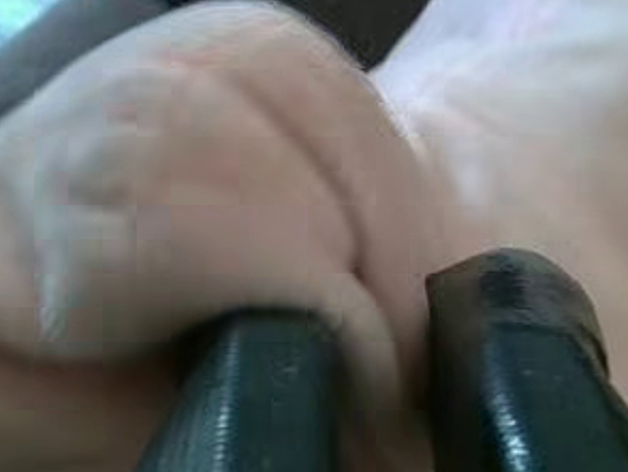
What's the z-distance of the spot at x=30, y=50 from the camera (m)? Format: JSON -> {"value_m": 0.461}
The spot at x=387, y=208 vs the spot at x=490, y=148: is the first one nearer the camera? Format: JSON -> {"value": true}
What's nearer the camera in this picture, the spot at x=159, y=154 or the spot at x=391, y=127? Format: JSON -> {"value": "spot at x=159, y=154"}
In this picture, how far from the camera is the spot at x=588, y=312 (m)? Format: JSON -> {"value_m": 0.085}
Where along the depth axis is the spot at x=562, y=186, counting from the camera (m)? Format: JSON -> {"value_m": 0.159}
